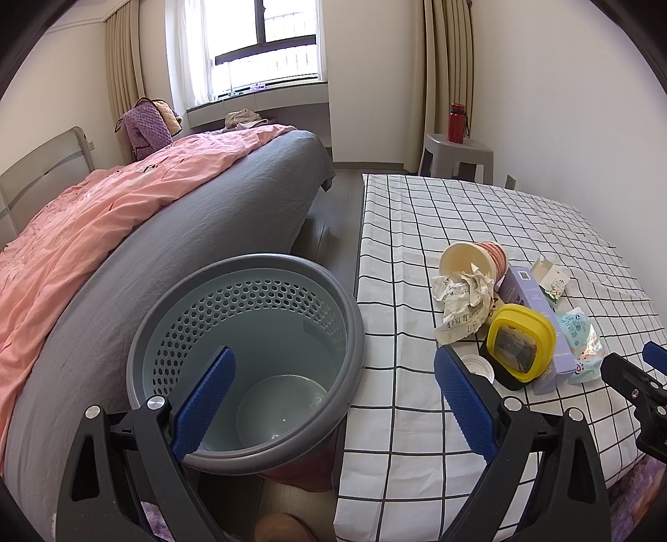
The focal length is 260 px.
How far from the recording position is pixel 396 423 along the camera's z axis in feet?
0.591

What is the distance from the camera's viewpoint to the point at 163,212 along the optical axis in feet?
1.411

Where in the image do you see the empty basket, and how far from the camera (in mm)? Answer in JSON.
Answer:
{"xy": [250, 275], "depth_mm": 342}

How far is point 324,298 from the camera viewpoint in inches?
11.92

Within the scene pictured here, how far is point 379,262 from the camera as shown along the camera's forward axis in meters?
0.329

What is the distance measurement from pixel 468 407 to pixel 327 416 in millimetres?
124

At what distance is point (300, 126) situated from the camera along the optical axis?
2.077 meters

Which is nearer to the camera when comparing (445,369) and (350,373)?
(445,369)

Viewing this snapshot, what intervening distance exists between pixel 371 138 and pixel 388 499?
2.113m

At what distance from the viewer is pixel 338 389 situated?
0.611 ft

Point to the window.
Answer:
[267, 50]

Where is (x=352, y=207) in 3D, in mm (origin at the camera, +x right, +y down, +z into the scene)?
(109, -465, 1496)

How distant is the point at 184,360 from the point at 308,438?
24.4 centimetres

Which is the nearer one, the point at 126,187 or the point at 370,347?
the point at 370,347

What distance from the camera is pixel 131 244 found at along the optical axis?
1.149ft

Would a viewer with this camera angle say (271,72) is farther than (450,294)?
Yes

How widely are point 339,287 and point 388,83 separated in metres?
1.914

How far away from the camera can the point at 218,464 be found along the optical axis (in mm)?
139

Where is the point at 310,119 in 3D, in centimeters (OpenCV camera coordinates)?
(-22.5, -151.5, 200.2)
